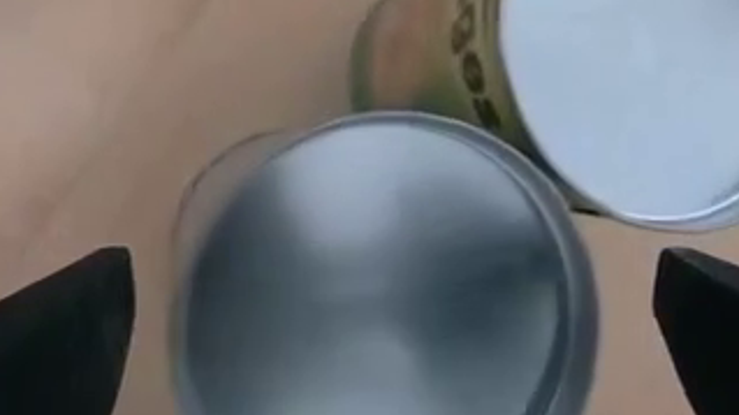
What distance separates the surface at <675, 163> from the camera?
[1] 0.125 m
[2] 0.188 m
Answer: 1
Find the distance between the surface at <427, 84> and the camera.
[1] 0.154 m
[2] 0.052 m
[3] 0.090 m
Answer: 1
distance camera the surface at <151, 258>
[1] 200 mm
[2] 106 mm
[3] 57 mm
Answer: 1
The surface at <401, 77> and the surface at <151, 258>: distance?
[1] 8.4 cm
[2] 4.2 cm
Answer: 1
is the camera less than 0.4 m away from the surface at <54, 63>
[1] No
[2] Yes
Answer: 2
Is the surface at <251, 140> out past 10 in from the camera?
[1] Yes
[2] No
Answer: 2
